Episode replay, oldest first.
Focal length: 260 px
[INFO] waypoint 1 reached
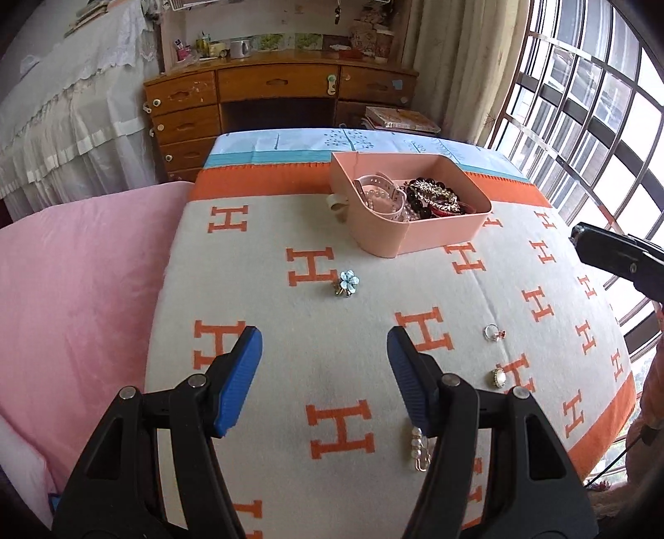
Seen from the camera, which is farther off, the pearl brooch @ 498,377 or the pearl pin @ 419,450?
the pearl brooch
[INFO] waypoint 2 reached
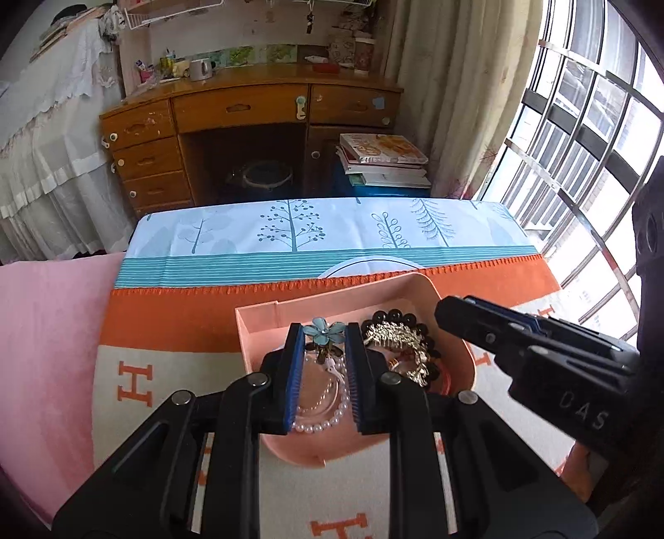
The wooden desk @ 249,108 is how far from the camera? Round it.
0.75 m
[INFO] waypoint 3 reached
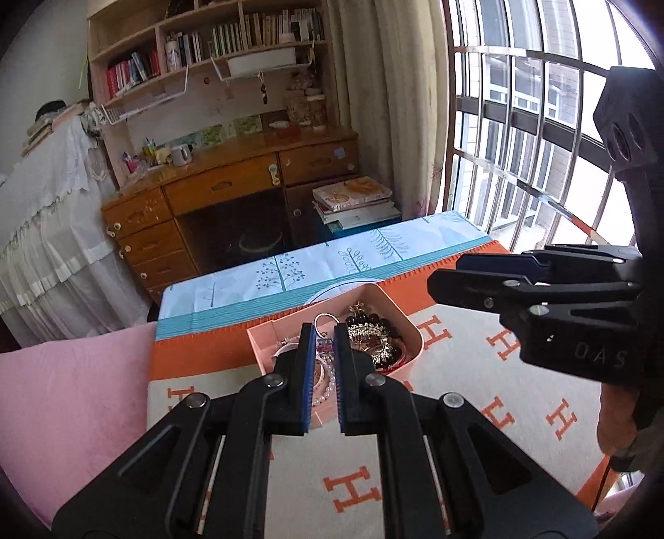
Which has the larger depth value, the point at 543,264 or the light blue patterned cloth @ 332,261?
the light blue patterned cloth @ 332,261
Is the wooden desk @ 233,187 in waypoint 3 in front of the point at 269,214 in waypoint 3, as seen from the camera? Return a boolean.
true
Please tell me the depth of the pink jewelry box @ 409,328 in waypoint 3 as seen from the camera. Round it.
0.28 m
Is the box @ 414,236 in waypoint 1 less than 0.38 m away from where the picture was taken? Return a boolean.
true
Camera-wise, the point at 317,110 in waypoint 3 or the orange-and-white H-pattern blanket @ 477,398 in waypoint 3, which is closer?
the orange-and-white H-pattern blanket @ 477,398 in waypoint 3
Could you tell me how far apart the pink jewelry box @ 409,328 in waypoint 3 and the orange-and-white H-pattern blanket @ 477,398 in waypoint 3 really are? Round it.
0.13 m
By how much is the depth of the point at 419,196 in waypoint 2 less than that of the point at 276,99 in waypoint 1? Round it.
0.18 m
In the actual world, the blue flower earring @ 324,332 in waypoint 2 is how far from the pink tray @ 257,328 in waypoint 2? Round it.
0.12 m
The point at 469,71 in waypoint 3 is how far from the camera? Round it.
0.61 m
